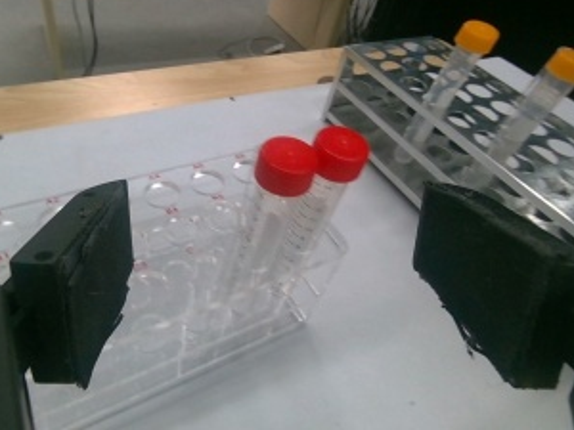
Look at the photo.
(1) Camera-wise, the perforated metal rack seen at 565,182 or the red cap seen at 286,159, which is closer?
Solution: the red cap
(2) I'm curious how wide the red cap seen at 286,159 is.
Solution: about 1.8 centimeters
